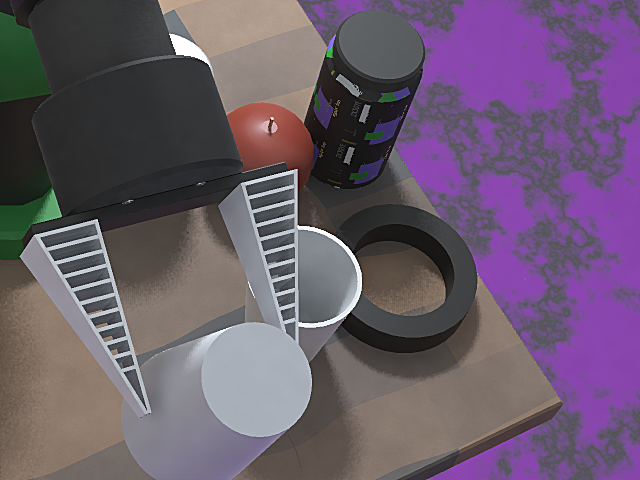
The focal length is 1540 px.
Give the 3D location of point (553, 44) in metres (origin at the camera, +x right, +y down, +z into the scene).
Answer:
(0.340, -0.285, 2.245)

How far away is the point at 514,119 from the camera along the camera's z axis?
2.157 m

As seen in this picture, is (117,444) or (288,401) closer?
(288,401)

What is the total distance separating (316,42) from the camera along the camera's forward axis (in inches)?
48.28

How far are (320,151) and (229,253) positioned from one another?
10.0 centimetres

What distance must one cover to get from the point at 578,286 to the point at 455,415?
98.8 centimetres

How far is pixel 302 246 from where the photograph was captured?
3.420 ft

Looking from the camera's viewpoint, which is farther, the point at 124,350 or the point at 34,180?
the point at 34,180

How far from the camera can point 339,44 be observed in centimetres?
105.3

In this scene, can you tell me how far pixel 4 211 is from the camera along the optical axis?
105.0cm

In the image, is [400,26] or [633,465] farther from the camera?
[633,465]

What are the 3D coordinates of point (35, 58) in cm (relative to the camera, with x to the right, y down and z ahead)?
(-16.8, -10.7, 91.0)

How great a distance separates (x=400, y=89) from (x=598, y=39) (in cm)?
127.5

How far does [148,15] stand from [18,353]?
1.387ft

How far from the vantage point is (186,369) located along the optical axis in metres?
0.630

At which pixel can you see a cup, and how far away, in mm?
(217,402), 612 mm

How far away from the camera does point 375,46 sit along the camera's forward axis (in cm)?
105.8

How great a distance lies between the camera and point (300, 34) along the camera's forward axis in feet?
4.027
